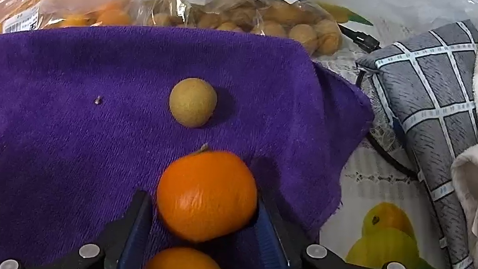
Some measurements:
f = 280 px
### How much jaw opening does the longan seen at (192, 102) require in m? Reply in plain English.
In reality, the longan seen at (192, 102) is 0.026 meters wide.

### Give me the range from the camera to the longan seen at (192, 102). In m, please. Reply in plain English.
The longan seen at (192, 102) appears at a camera distance of 0.146 meters.

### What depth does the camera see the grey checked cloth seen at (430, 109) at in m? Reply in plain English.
Relative to the camera, the grey checked cloth seen at (430, 109) sits at a depth of 0.122 meters.

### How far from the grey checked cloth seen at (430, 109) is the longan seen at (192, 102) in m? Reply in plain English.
The distance separating the longan seen at (192, 102) and the grey checked cloth seen at (430, 109) is roughly 0.141 meters.

